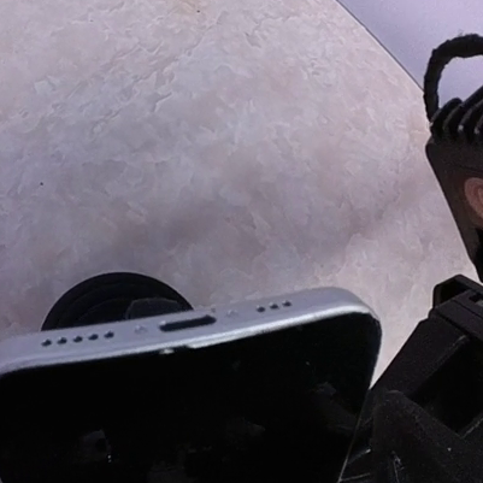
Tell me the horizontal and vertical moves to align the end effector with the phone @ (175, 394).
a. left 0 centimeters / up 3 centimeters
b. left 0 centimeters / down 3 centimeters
a
